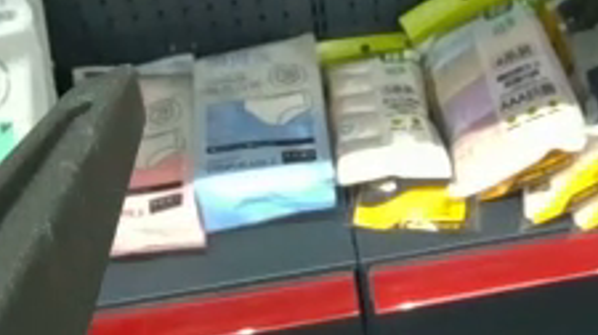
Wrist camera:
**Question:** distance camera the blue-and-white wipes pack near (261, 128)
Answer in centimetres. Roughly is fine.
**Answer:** The camera is 80 centimetres from the blue-and-white wipes pack near (261, 128).

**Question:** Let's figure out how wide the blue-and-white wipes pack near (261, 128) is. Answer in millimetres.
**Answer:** Roughly 110 millimetres.

